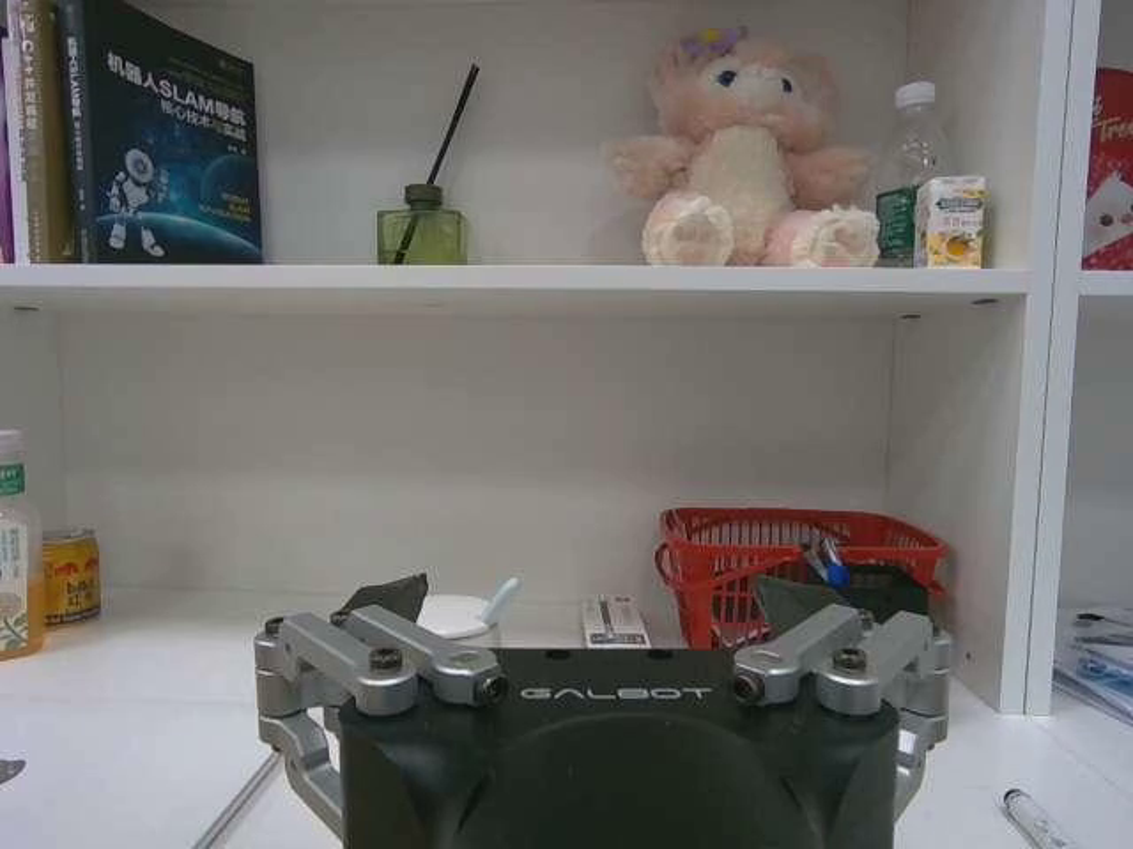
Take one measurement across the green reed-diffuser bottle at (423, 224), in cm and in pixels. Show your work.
Physical size ≈ 9.4 cm
Edge pixels: (377, 224), (466, 224)
Apparent size = 466 - 377 = 89 px
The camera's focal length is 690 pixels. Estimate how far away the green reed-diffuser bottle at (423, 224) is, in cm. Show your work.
Distance = focal length * physical size / apparent size = 690 * 9.4 / 89 = 72.9 cm
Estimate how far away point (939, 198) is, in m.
0.54
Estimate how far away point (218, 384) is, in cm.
78.4
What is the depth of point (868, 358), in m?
0.74
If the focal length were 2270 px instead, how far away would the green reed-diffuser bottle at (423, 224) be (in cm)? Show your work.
Distance = focal length * physical size / apparent size = 2270 * 9.4 / 89 = 239.8 cm
